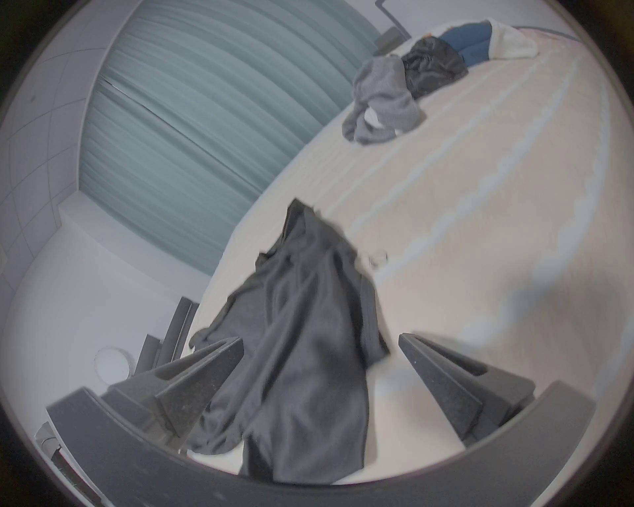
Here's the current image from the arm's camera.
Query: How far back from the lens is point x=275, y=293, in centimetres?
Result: That's 22.9 centimetres.
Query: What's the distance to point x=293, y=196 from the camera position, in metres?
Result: Maybe 0.468 metres.
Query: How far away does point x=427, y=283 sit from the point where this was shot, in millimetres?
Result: Estimated at 102 millimetres.
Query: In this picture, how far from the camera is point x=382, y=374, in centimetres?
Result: About 9.1 centimetres.
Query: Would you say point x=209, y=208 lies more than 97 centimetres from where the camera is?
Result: yes
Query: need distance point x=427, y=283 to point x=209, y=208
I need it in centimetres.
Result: About 195.0 centimetres.
